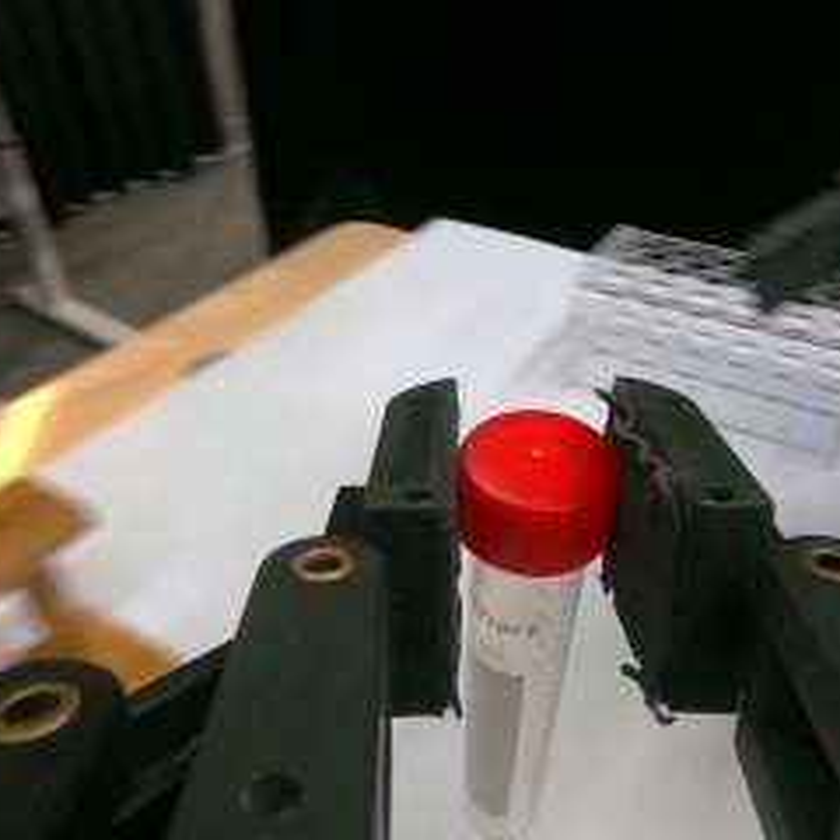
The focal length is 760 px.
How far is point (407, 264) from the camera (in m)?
0.58
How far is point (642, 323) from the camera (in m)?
0.41
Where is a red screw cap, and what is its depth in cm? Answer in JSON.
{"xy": [537, 463], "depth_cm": 9.2}
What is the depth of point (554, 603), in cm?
9.7
